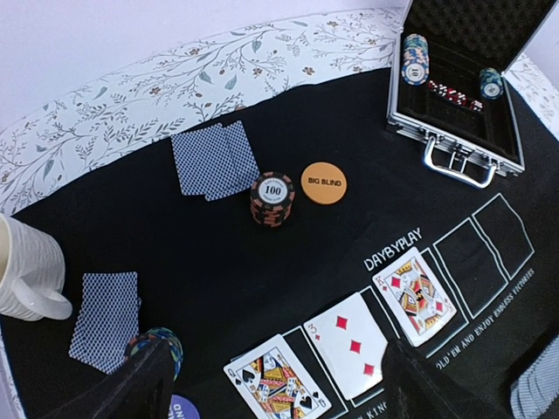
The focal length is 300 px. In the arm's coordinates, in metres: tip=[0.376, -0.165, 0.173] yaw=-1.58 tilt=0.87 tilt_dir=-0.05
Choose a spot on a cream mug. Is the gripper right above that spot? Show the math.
Cream mug: pixel (31, 259)
Spot straight below the gripper: (268, 342)
Error right in the picture ~ -0.218 m
Error up in the picture ~ 0.048 m
Picture right, in the arm's axes = (cos(yaw), sin(yaw)) = (cos(-1.58), sin(-1.58)) = (-0.009, -1.000)
Picture up, in the arm's axes = (-sin(yaw), cos(yaw)) = (1.000, -0.009)
Move = error right * picture right + error up * picture up = -0.218 * (-0.009, -1.000) + 0.048 * (1.000, -0.009) = (0.050, 0.218) m
Goal = tip + move = (0.376, -0.165) + (0.050, 0.218) = (0.426, 0.053) m
Length of the move = sqrt(0.050**2 + 0.218**2) = 0.224 m
Lined up (within 0.02 m)? 0.224 >= 0.02, so no
